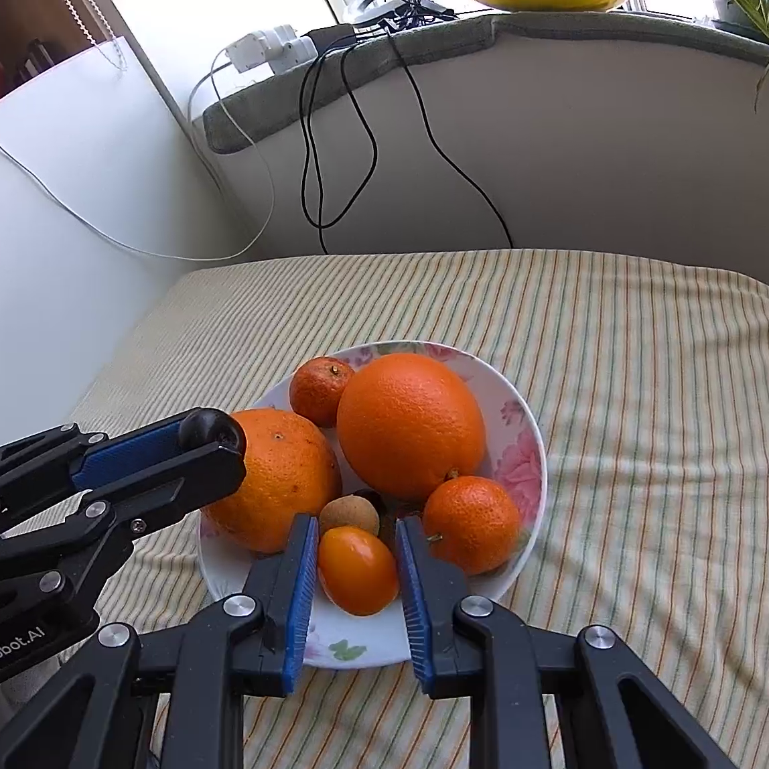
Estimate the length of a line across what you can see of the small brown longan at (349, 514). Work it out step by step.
Real size ≈ 2.4 cm
Endpoints: (320, 513), (379, 516)
Apparent size = √((379 - 320)² + (516 - 513)²) = 59 px
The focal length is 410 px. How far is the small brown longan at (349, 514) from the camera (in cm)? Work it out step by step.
Distance from the camera = focal length × real size / apparent size = 410 × 2.4 / 59 = 16.7 cm
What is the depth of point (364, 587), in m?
0.12
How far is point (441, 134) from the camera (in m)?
0.34
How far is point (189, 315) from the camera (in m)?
0.44
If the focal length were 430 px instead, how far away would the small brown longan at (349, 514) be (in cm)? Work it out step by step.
Distance from the camera = focal length × real size / apparent size = 430 × 2.4 / 59 = 17.5 cm
